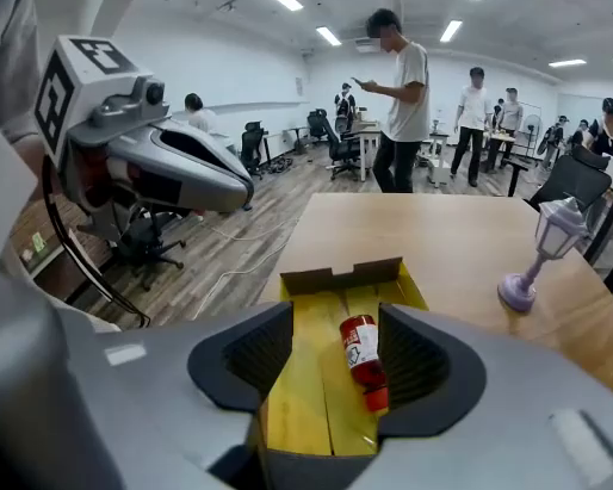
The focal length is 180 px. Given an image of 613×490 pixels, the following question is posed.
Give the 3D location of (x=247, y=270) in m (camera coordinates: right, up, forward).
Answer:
(-0.480, -0.208, 1.464)

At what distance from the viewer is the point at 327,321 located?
0.26 m

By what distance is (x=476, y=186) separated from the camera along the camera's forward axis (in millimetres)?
1989

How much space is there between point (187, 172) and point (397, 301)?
304 millimetres

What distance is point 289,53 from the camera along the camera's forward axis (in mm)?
3298

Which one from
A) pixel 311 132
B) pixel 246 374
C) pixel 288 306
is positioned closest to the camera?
pixel 246 374

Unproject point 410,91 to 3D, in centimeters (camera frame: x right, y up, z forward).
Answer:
(60.6, 91.0, 71.8)

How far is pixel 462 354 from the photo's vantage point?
0.05 metres

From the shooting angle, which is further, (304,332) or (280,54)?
(280,54)

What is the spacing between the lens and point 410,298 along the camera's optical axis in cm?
24.0

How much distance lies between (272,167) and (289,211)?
6.677ft

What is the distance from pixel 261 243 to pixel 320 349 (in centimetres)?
156.2

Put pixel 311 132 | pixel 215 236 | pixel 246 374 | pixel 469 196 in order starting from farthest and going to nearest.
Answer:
pixel 311 132, pixel 215 236, pixel 469 196, pixel 246 374

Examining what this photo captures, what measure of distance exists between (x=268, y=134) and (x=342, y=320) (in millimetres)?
4797

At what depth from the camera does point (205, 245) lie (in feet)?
5.95

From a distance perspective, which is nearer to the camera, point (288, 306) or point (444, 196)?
point (288, 306)

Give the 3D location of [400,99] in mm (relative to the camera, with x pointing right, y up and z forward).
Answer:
(570, 904, 801)

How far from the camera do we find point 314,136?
17.406 feet

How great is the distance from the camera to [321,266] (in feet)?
1.15

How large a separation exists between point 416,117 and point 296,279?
49.17 inches

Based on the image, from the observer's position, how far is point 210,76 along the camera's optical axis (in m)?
2.15

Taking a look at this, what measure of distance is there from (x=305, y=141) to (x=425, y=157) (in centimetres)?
375.9
